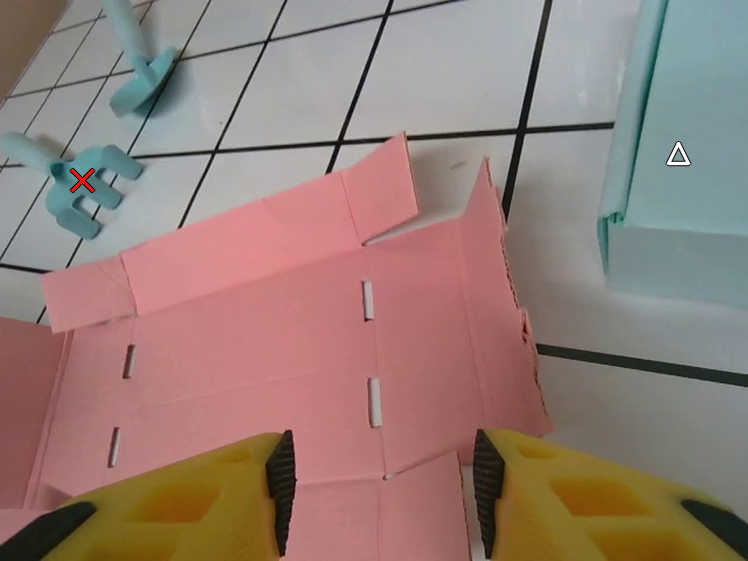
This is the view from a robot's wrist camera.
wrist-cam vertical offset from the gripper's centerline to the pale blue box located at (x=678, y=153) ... up by 4.8cm
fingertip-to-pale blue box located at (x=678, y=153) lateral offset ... right by 8.5cm
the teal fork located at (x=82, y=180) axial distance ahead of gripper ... 27.6cm
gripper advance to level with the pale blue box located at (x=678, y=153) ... 6.6cm
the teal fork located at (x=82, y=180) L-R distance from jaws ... left by 22.3cm
